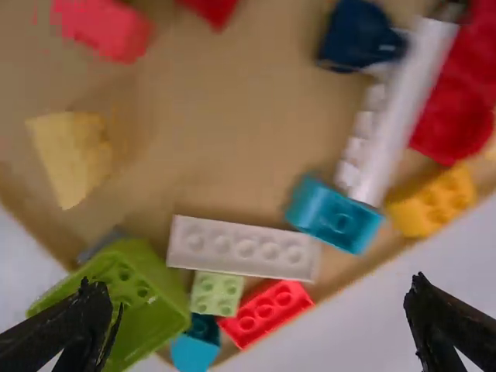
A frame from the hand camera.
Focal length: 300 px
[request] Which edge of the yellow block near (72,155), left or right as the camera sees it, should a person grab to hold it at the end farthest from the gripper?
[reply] Left.
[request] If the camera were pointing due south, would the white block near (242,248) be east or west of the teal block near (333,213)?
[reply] East.
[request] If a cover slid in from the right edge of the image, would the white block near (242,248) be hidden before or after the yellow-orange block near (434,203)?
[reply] After.
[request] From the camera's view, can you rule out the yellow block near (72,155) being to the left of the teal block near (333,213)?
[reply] No.
